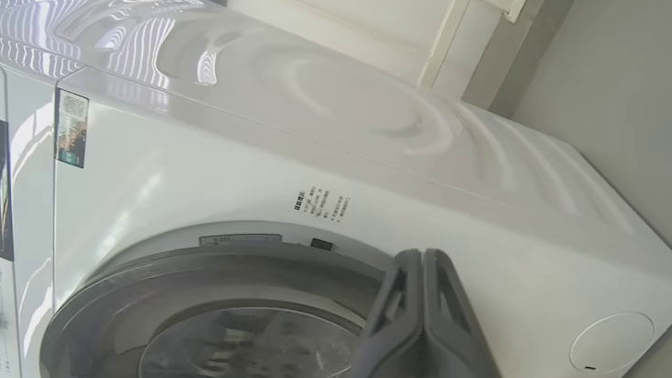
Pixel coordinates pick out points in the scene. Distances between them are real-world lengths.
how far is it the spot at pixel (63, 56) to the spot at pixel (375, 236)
312 mm
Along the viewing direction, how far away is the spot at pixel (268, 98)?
518 mm
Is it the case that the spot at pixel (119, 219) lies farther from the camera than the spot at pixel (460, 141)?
no
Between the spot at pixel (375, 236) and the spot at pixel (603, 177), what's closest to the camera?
the spot at pixel (375, 236)
